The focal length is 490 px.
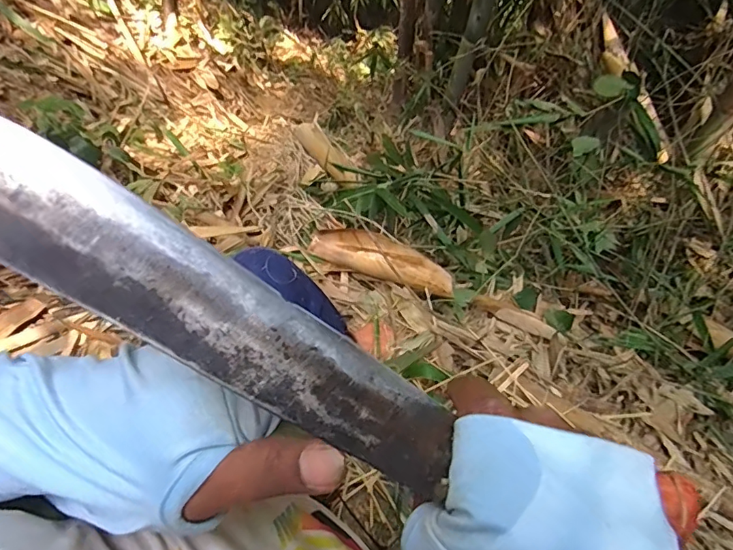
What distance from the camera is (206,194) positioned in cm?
150.9

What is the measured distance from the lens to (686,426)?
4.456 ft

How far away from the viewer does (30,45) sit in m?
2.040

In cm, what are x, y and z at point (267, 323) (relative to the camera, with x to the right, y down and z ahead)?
(-3.4, 1.7, 17.0)

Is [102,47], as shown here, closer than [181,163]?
No

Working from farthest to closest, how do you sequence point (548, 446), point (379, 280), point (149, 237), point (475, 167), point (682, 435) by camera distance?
point (475, 167)
point (682, 435)
point (379, 280)
point (548, 446)
point (149, 237)

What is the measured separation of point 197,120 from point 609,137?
74.48 inches

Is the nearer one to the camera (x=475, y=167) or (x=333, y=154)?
(x=333, y=154)

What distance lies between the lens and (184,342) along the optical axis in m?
0.162

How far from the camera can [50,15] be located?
2.212m

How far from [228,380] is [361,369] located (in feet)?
0.156

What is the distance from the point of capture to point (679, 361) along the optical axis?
1.471 m

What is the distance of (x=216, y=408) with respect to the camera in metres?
0.191

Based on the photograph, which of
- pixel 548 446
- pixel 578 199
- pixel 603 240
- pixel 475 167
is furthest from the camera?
pixel 475 167

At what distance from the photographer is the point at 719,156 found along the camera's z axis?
1689mm

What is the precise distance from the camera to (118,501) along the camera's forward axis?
0.623 ft

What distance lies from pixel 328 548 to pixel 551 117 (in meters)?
1.540

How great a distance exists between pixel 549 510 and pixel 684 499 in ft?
0.372

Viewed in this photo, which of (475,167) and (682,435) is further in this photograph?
(475,167)

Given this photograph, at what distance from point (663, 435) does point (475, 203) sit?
1.086 metres

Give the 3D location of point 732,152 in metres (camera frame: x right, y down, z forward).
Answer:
(1.235, -0.412, 1.665)

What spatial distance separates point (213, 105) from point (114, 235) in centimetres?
278.1

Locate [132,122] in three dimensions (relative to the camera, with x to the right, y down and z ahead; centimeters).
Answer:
(-97.5, -63.4, 205.7)
